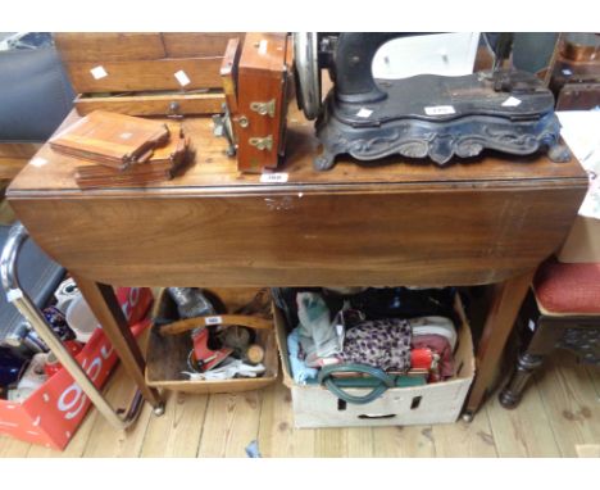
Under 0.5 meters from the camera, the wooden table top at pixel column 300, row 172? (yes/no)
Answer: no
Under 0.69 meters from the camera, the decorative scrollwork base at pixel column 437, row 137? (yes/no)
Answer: no
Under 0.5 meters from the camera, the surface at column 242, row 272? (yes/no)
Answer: no
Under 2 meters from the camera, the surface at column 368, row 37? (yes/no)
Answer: yes
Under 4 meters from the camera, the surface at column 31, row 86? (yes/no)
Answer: yes
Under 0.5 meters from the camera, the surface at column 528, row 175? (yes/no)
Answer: no
